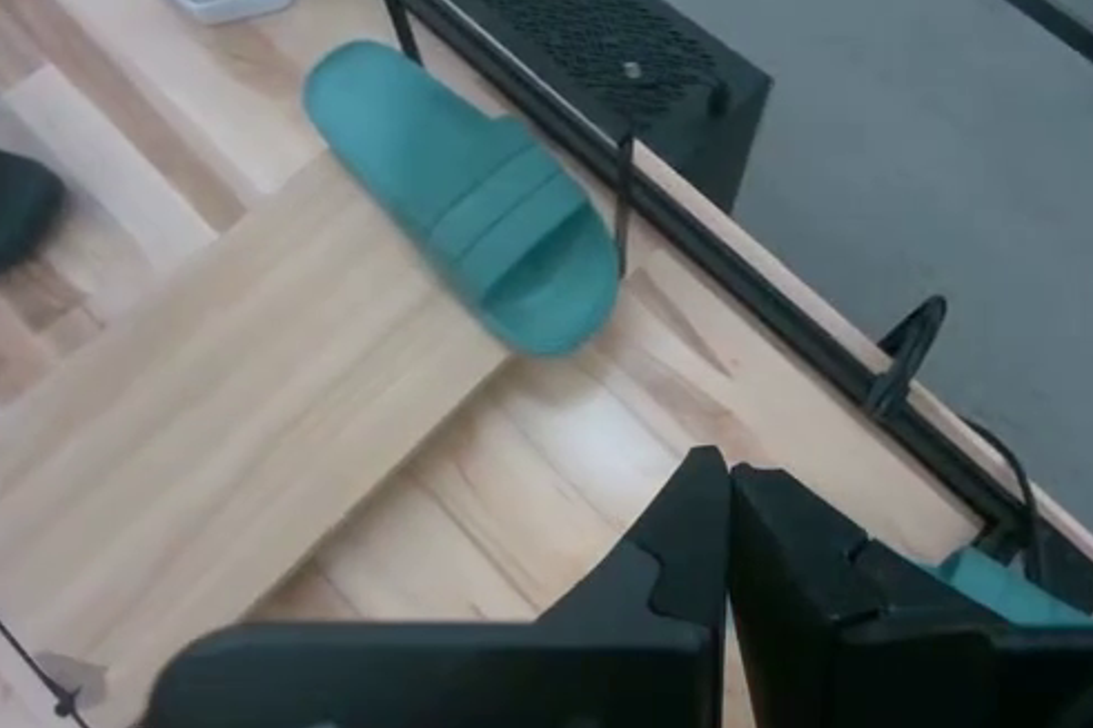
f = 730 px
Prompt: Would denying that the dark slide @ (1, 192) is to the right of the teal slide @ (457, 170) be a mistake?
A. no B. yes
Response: A

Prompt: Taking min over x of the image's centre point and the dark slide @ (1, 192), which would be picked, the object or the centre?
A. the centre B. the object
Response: B

